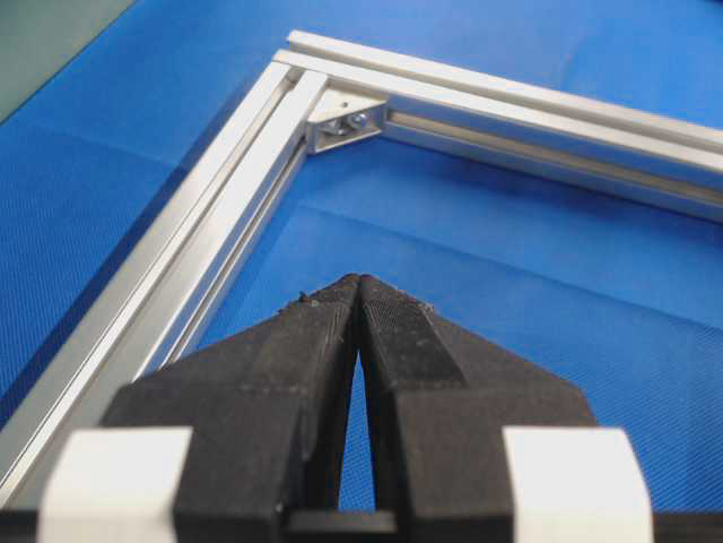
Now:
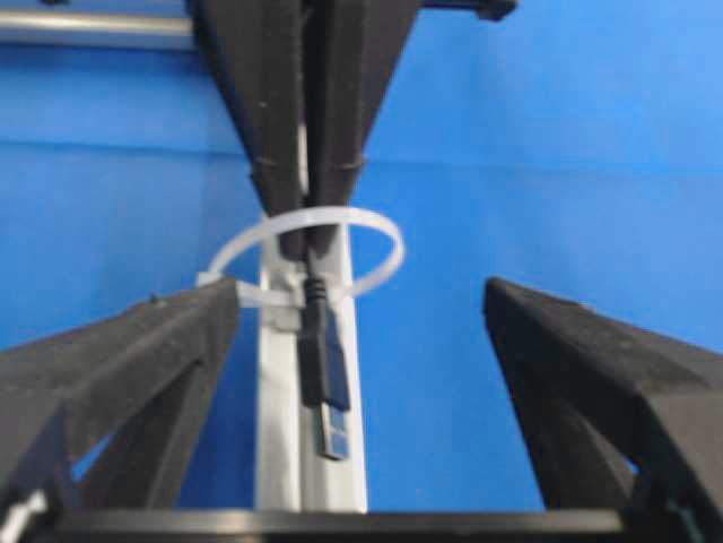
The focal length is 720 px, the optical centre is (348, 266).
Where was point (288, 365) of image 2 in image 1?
out of view
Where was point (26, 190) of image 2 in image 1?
[606, 349]
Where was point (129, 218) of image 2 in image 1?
[711, 407]
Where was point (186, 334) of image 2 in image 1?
on the gripper
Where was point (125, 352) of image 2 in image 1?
on the gripper
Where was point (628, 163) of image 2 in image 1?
out of view
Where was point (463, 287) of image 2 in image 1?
out of view
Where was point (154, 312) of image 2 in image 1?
on the gripper
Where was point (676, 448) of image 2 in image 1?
on the gripper
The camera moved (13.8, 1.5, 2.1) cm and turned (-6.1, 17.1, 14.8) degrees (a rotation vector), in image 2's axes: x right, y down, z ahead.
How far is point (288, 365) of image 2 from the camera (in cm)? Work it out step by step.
In image 1: out of view, so can't triangulate
Depth ≈ 21.1 cm
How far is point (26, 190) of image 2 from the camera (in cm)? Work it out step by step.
In image 1: (606, 349)
Lens distortion: small
With the camera's turn undone = (606, 349) rotated by (6.1, -17.1, -14.8) degrees = (385, 232)
Parallax in x = 385 − 26 = 359 px
Pixels from centre = 385 − 348 = 37 px
Depth = (focal length × move right − pixels from centre × move ahead) / parallax = (720 × 13.8 − 37 × 2.1) / 359 = (9936 − 77.7) / 359 = 9858.3 / 359 = 27.5 cm
